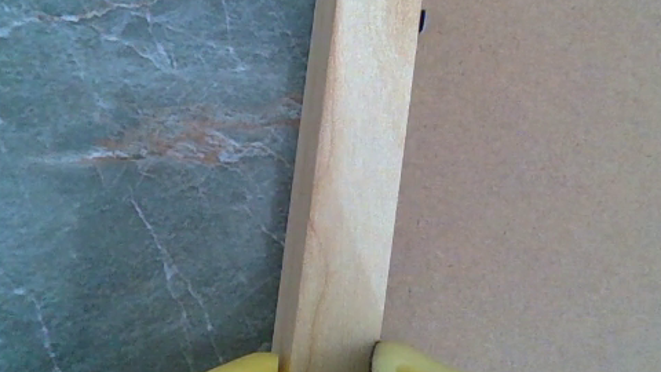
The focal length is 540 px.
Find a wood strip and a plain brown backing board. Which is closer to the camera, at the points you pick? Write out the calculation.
Wood strip: at (364, 37), depth ~ 9.1 cm
Plain brown backing board: at (581, 261), depth ~ 11.6 cm
Comparison: 9.1 < 11.6
Closer to the camera: wood strip
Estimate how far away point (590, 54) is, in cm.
11.7
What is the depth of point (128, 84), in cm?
9.2
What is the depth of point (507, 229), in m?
0.11
